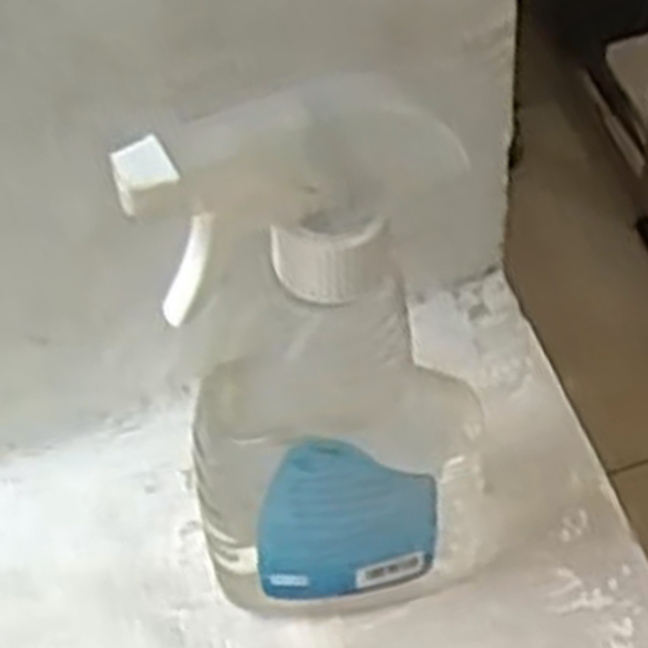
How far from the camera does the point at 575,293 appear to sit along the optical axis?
1326mm

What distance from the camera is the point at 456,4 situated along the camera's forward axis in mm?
466

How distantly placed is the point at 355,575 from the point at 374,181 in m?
0.170

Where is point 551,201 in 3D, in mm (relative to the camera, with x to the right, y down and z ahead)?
(233, -124, 1372)

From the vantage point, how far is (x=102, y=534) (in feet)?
1.678

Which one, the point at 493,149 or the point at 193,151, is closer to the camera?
the point at 193,151

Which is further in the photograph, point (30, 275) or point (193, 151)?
point (30, 275)

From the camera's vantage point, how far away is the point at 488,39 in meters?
0.483

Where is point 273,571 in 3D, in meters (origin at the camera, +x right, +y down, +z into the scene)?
(-0.017, 0.085, 0.452)

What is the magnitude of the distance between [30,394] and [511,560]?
0.638 ft

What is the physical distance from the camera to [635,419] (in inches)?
49.75

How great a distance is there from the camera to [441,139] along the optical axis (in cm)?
34.3

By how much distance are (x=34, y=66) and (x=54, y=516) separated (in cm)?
18.2

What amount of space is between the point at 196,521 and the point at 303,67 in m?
0.175

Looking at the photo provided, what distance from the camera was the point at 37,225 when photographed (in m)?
0.470

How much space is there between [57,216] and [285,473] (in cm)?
13.0

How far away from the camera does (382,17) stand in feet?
1.519

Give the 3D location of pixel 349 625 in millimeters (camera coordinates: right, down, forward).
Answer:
(9, 109, 478)

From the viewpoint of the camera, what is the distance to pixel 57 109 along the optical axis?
44.0 cm

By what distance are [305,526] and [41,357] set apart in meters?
0.137
